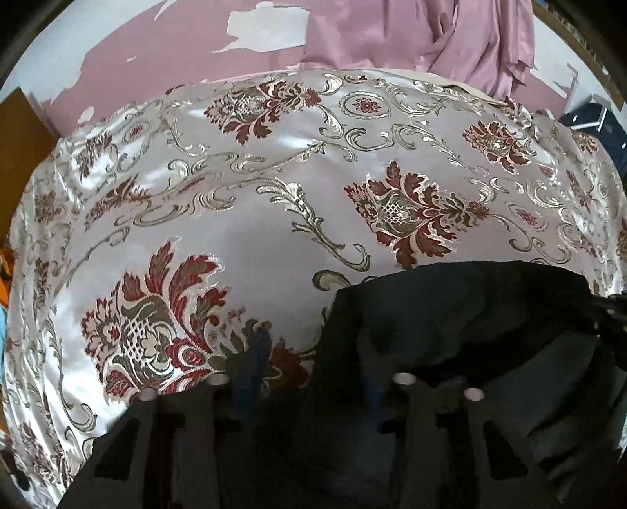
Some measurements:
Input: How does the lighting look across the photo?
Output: The light is uneven, with bright shine on the left of the patterned fabric and deep shadow around the black fabric at the bottom.
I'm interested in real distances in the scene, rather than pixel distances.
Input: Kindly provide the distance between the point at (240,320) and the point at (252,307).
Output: The real-world distance between the point at (240,320) and the point at (252,307) is approximately 12 mm.
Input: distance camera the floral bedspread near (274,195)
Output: From the lens, the floral bedspread near (274,195) is about 216 mm away.
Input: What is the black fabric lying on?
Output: The shiny floral-patterned fabric
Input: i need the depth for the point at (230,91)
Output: The point at (230,91) appears at a camera distance of 343 mm.
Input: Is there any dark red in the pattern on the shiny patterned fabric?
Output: Yes, the pattern has dark red leaf and flower shapes.
